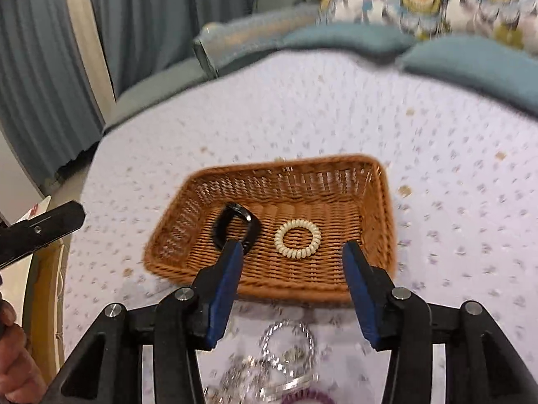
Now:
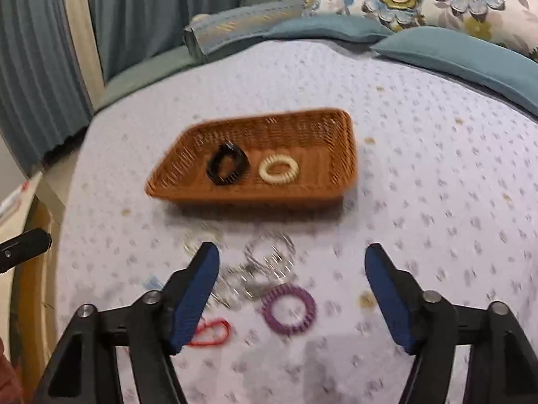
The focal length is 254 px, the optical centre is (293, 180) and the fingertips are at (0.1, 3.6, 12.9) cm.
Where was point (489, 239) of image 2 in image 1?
[532, 316]
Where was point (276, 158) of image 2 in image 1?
[294, 222]
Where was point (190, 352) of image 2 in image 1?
out of view
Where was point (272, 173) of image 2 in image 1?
[289, 244]
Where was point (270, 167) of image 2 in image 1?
[287, 235]
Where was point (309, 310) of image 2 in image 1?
out of view
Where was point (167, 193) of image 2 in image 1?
[166, 272]
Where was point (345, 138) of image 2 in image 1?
[379, 200]
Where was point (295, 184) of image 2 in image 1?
[316, 259]
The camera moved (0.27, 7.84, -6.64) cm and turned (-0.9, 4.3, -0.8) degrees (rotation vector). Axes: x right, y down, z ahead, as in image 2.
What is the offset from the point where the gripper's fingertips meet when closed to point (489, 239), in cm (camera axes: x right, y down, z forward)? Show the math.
Match in image 1: (532, 316)
Lens distortion: too large to triangulate
Estimated depth: about 23.2 cm
Right of the camera: about 23.6 cm
Down from the camera: about 7.1 cm
From the fingertips = (right, down, depth) - fingertips = (23.6, 7.1, 23.2) - (0.1, 3.6, 12.9) = (23.5, 3.5, 10.3) cm
Between the fingers? no
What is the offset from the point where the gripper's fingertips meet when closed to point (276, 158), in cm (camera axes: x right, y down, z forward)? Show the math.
Match in image 1: (294, 222)
Lens distortion: small
Without the rotation = (294, 222) rotated by (0.9, -4.3, 0.8) degrees = (274, 218)
Disparity in y = 218 - 158 = 60 px
Pixels from centre = 218 - 180 = 38 px
Depth = (focal length * move down - pixels from centre * move ahead) / disparity = (254 * 7.84 - 38 * (-6.64)) / 60 = (1991.36 - (-252.32)) / 60 = 2243.68 / 60 = 37.4 cm
Right of the camera = (x - centre x) * depth / focal length = (276 - 293) * 37.4 / 254 = -2.5 cm
Down from the camera = (y - centre y) * depth / focal length = (158 - 180) * 37.4 / 254 = -3.2 cm
From the fingertips = (right, down, depth) - fingertips = (-2.5, -3.2, 37.4) - (0.1, 3.6, 12.9) = (-2.6, -6.8, 24.5) cm
Between the fingers? no
